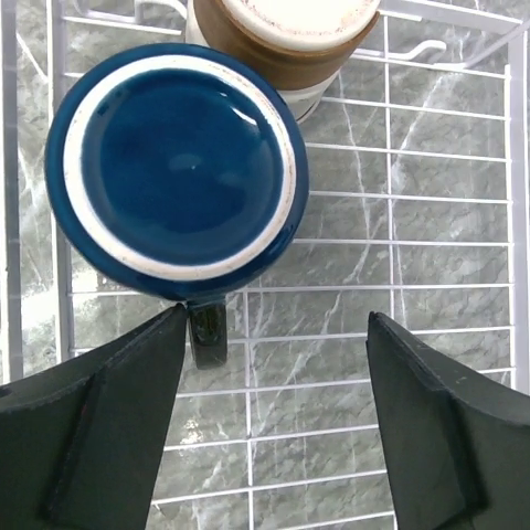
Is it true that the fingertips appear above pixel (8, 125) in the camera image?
no
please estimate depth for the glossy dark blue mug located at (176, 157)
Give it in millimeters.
133
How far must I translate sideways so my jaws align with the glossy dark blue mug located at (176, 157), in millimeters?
left 31
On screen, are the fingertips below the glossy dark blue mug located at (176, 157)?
yes
